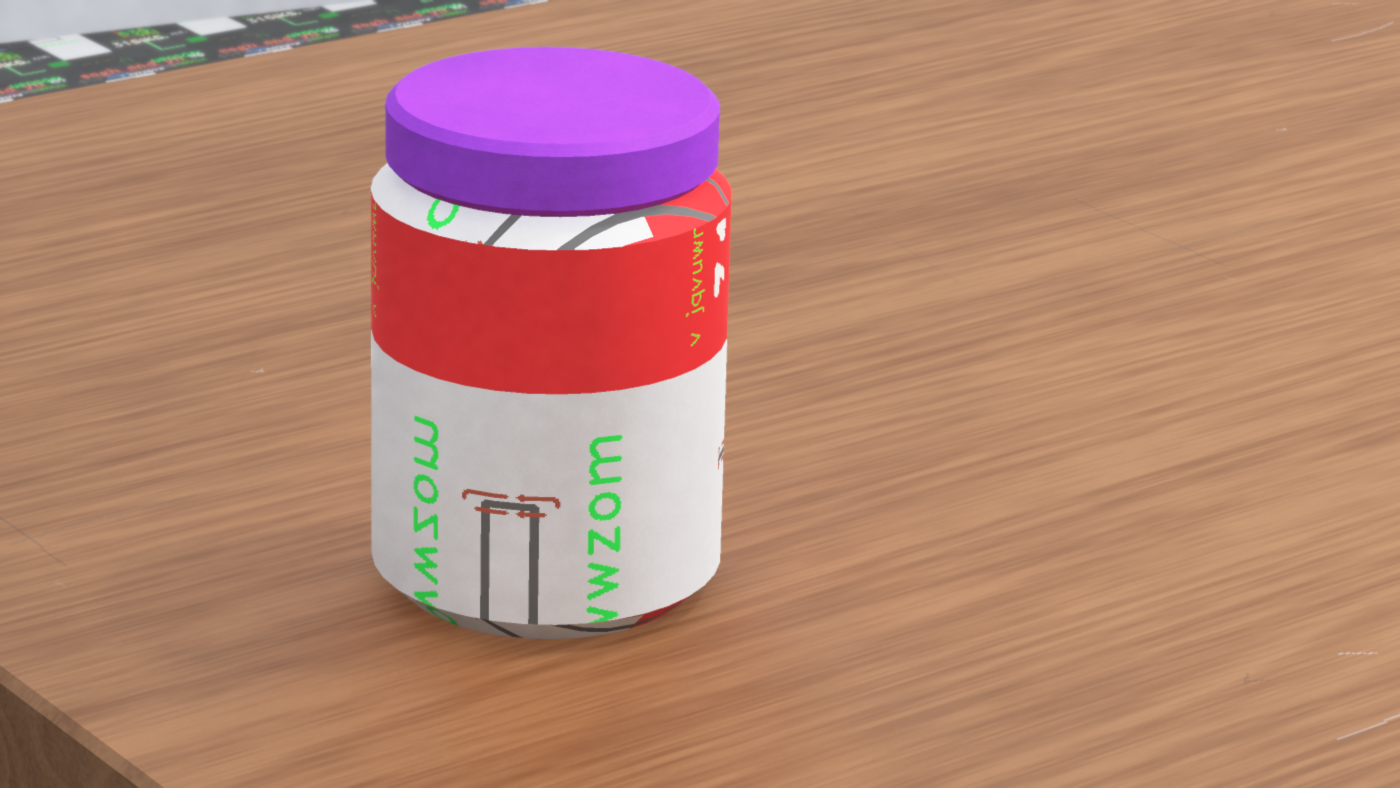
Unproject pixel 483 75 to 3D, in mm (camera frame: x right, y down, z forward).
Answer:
(-44, -64, 847)

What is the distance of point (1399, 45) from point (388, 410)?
1.635 ft

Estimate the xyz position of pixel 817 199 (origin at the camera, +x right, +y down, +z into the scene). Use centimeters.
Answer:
(3.1, -5.1, 110.5)

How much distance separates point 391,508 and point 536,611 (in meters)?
0.04

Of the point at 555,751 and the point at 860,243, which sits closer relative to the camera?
the point at 555,751

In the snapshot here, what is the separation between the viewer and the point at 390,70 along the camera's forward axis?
1199mm

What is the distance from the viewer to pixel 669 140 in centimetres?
81.7

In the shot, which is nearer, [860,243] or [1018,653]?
[1018,653]

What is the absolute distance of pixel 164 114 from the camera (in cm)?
115.6

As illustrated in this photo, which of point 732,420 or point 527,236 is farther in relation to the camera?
point 732,420

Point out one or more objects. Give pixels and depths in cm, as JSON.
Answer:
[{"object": "jar", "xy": [548, 340], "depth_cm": 81.8}]

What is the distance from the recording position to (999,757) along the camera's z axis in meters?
0.81

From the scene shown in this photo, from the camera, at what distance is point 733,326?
40.00 inches

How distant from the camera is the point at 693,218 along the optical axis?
0.83 meters

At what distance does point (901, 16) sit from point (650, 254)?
1.503ft

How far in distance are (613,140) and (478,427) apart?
0.210 ft

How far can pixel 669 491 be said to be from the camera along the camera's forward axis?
841 millimetres

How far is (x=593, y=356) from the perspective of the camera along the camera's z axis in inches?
32.31
